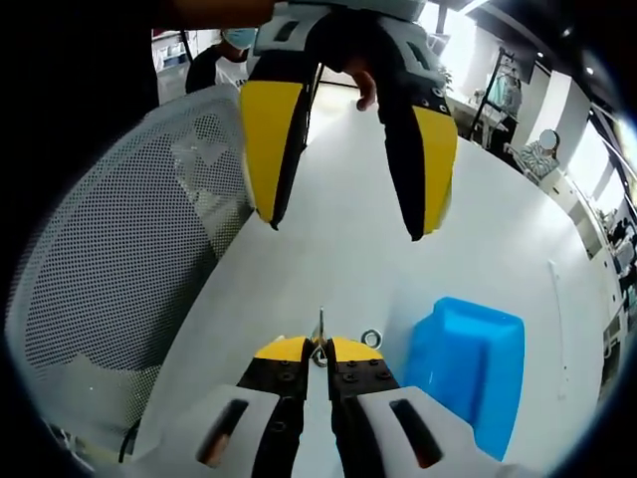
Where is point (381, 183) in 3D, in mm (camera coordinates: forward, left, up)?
(302, -94, 91)

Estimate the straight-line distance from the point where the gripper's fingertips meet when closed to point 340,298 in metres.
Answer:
0.070

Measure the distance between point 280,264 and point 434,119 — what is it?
18.3 centimetres

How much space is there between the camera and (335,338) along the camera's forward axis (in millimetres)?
105

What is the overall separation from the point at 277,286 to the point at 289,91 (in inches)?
6.56

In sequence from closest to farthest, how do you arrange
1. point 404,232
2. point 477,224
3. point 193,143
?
1. point 193,143
2. point 404,232
3. point 477,224

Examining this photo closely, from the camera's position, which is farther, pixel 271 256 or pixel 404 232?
pixel 404 232

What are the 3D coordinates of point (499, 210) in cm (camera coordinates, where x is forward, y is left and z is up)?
(30.9, -36.4, 6.7)

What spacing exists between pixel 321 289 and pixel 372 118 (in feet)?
1.641

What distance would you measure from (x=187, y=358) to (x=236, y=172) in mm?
219

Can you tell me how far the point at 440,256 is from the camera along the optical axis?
23.0 cm

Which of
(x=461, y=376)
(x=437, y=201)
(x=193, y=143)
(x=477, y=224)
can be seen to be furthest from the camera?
(x=477, y=224)

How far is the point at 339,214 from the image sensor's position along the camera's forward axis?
25.6 centimetres

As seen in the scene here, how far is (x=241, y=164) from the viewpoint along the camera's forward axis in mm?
247

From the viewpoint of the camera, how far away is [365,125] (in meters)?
0.442

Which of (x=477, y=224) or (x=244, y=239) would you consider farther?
(x=477, y=224)

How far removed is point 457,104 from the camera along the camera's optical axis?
52.97 inches

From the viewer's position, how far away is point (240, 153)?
0.241 meters

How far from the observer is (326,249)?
0.737 feet

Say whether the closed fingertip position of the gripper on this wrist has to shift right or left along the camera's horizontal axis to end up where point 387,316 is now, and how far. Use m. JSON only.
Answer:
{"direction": "right", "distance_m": 0.060}

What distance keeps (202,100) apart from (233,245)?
7.07 inches

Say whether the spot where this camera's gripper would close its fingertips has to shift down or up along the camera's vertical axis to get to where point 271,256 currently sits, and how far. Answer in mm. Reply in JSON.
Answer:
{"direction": "up", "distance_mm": 48}

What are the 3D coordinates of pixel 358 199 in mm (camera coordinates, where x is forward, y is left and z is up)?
(276, -52, 59)

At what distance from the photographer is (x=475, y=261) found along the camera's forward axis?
0.230 meters

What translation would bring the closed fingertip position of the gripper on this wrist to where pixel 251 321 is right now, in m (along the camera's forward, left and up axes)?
(0.047, 0.066, -0.008)

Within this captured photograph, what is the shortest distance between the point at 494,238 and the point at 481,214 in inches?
2.09
